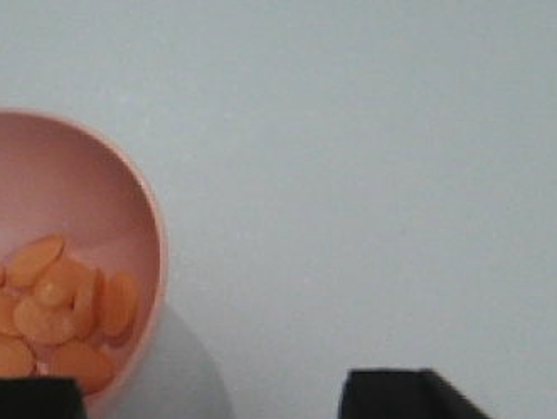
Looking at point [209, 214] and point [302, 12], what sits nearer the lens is point [209, 214].
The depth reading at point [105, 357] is 29.3 cm.
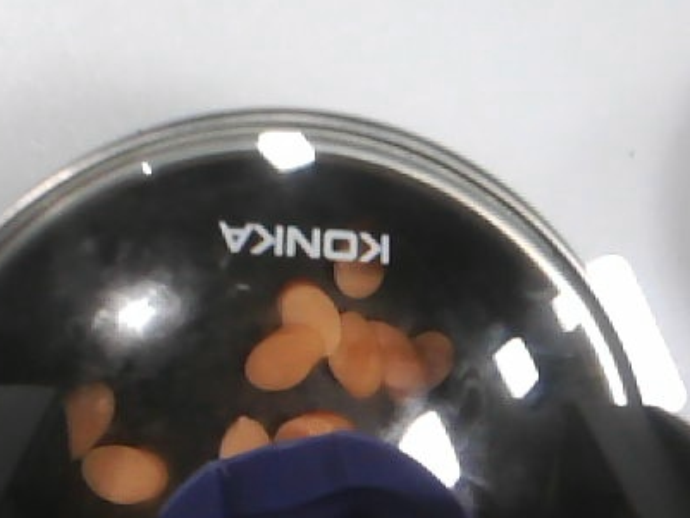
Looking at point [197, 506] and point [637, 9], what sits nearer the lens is point [197, 506].
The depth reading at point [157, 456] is 25.7 cm.
